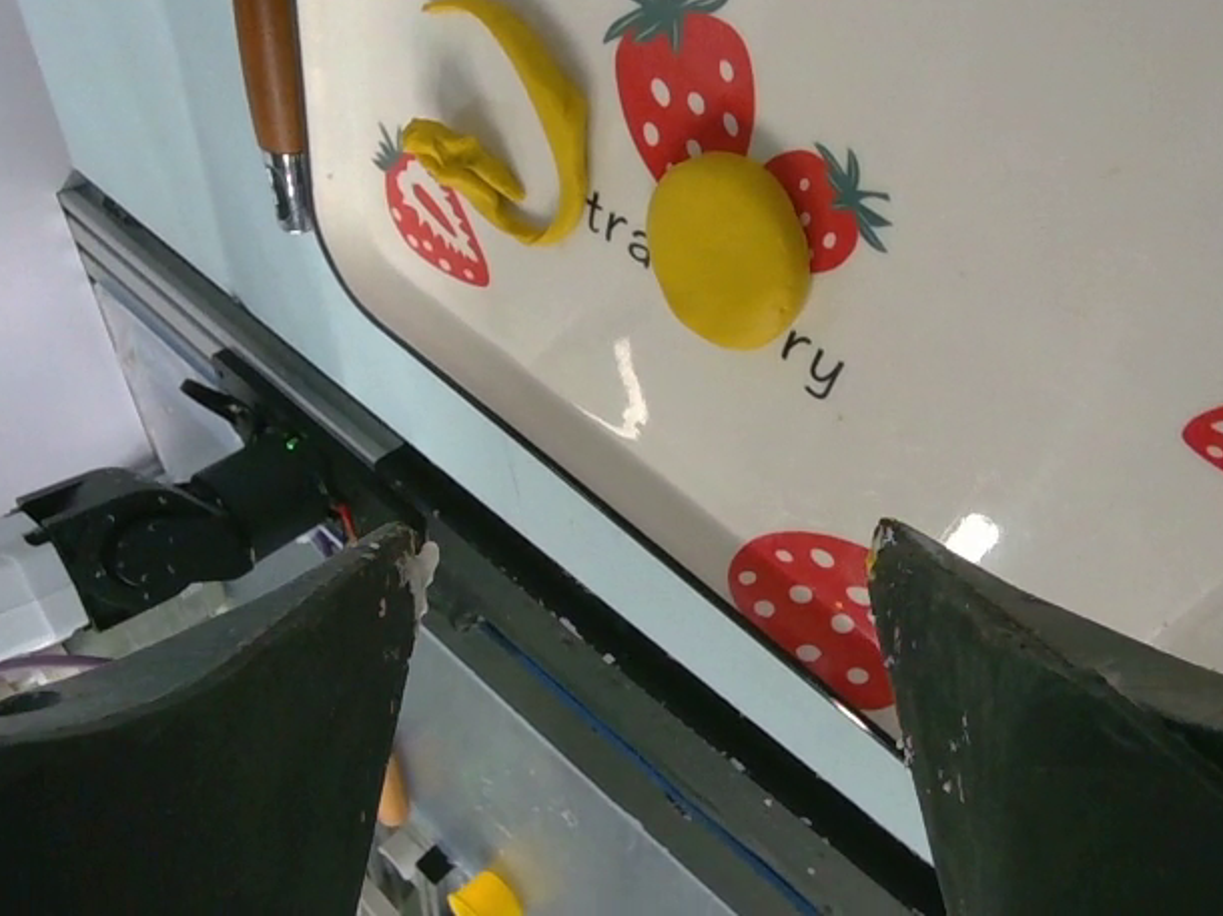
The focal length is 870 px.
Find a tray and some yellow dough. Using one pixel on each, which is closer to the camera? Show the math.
Tray: at (1131, 155), depth ≈ 16.6 cm
Yellow dough: at (730, 253), depth ≈ 22.9 cm
Compare the depths: 16.6 < 22.9
Closer to the camera: tray
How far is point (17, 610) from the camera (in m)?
0.403
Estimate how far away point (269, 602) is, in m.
0.104
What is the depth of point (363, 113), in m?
0.322
